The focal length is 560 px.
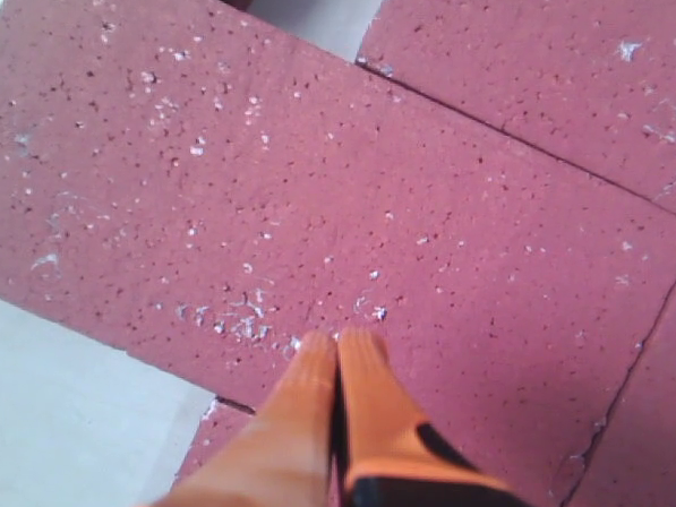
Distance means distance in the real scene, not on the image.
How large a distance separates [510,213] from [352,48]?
0.094m

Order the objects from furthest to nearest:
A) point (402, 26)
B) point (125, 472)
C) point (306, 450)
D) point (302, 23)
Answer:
point (125, 472)
point (302, 23)
point (402, 26)
point (306, 450)

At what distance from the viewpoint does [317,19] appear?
22.1 cm

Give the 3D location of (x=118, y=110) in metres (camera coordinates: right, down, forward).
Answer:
(-0.072, -0.047, 0.182)

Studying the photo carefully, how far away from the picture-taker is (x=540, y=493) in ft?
0.642

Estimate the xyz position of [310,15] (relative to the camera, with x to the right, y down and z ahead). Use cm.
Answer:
(-1.1, -9.6, 22.0)

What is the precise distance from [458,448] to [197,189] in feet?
0.406

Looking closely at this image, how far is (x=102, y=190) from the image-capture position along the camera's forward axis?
0.185 m

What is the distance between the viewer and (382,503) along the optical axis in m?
0.063

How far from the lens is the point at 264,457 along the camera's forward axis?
2.85 inches

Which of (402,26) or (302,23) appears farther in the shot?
(302,23)

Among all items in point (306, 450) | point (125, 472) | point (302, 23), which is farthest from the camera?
point (125, 472)

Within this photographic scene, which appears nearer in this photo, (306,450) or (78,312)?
(306,450)

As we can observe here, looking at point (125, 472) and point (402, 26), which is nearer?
point (402, 26)

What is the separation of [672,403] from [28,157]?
228 millimetres

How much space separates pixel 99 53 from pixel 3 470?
18.7cm

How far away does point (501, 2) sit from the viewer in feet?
0.572

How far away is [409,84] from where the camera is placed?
179 millimetres

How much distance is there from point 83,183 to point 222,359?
7.4 cm

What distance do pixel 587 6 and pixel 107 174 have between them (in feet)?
0.538

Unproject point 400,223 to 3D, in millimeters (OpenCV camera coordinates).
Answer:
(21, -10, 185)

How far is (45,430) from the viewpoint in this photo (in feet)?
0.816

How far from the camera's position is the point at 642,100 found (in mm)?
178
